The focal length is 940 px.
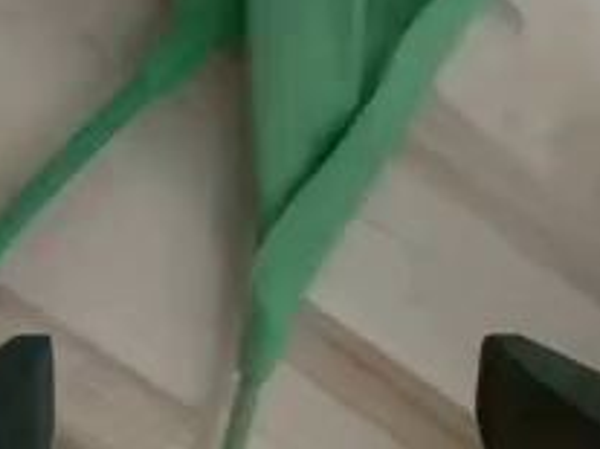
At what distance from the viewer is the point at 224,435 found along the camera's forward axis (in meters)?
0.18

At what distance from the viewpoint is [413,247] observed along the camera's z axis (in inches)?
6.93

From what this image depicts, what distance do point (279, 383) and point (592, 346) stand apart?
2.48 inches

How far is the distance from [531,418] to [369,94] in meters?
0.07

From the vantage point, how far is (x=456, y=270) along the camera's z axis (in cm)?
18.0

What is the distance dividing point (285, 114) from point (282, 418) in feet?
0.21

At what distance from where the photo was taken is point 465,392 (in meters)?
0.19

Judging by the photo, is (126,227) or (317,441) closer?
(126,227)

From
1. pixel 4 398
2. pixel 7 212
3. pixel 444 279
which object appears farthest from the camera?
pixel 444 279

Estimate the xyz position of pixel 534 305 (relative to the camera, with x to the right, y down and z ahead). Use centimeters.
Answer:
(4.4, 1.5, 18.6)

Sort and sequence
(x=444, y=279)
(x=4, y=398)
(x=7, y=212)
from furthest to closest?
(x=444, y=279) > (x=7, y=212) > (x=4, y=398)

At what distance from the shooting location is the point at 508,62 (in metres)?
0.17

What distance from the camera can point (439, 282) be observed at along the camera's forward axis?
7.06 inches

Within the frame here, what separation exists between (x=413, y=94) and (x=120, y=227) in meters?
0.05

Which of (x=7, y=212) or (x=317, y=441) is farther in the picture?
(x=317, y=441)

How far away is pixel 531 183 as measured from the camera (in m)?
0.18

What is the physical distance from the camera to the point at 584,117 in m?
0.18

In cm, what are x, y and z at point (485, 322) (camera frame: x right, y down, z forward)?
(3.5, 1.9, 18.4)

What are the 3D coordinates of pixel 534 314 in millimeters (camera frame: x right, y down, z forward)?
(44, 17, 187)

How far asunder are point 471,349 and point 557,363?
0.287 feet

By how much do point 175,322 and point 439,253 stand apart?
50 millimetres

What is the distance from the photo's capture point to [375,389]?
0.18 meters
